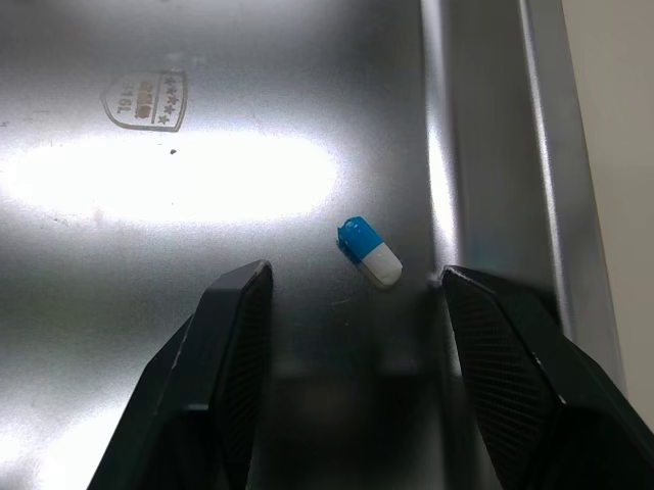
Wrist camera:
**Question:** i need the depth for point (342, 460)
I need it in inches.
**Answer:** I'd say 3.7 in.

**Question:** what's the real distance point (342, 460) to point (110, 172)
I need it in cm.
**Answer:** They're about 9.5 cm apart.

